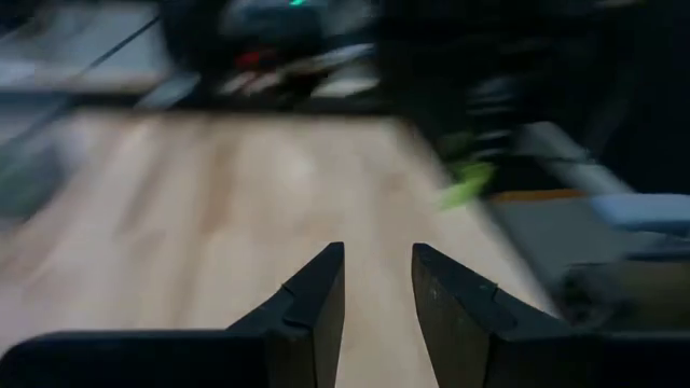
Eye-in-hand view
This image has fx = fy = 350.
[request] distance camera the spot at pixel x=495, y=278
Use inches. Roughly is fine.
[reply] 13 in
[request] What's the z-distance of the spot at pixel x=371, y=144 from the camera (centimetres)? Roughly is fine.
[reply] 53 cm
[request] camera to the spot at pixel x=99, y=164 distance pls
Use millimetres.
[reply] 424 mm
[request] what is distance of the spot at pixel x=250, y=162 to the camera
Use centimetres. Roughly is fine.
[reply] 46 cm
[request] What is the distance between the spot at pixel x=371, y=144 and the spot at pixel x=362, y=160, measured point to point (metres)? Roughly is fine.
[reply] 0.05 m
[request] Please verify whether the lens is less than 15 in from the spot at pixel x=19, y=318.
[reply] yes
